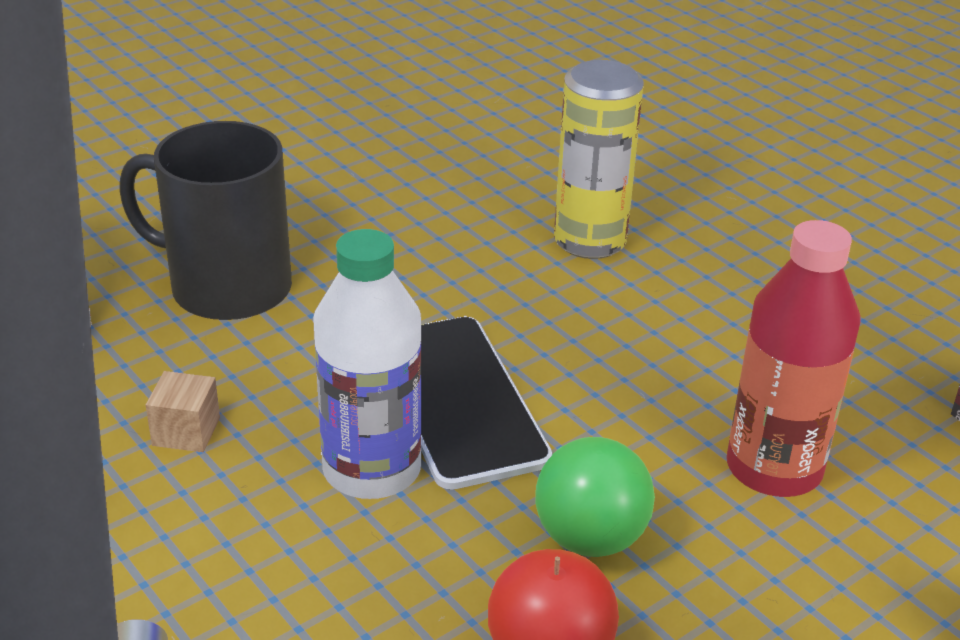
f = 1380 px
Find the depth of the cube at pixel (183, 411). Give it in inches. around 31.5 in
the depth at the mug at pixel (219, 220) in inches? around 34.4 in
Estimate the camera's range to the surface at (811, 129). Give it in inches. around 45.2 in
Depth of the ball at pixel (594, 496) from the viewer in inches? around 28.3 in
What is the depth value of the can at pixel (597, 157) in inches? around 36.8 in
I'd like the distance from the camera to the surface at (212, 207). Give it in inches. around 34.2 in
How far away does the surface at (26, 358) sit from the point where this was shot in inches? around 12.3 in
